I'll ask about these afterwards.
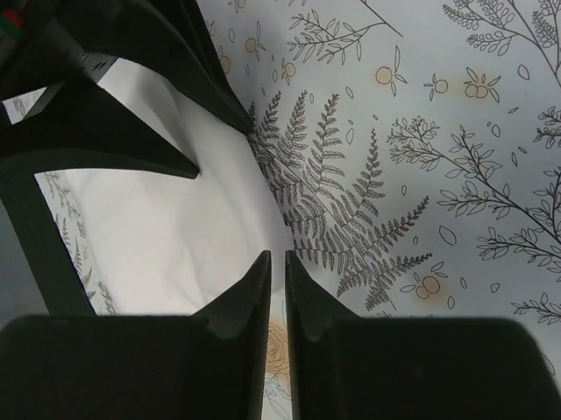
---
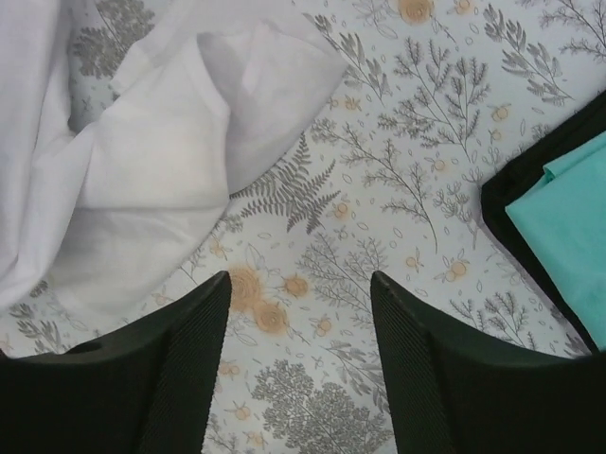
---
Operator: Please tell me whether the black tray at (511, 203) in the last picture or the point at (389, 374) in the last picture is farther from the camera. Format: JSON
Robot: {"result": "black tray at (511, 203) in the last picture"}
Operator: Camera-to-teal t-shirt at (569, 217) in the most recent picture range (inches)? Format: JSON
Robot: {"result_in": 10.4}
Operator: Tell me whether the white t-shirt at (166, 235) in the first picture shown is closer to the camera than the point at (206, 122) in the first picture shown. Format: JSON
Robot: {"result": false}
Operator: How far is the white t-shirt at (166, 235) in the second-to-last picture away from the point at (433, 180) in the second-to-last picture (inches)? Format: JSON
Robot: {"result_in": 7.4}
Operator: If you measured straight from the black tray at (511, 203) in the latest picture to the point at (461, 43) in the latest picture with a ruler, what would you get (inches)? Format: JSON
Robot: {"result_in": 6.0}
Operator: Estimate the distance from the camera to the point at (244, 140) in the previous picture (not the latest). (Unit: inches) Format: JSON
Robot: {"result_in": 8.2}
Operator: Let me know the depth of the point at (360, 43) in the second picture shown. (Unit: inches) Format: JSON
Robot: {"result_in": 13.0}
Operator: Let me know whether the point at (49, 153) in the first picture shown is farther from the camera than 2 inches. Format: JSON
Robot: {"result": true}
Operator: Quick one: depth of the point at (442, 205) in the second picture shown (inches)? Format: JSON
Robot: {"result_in": 13.0}
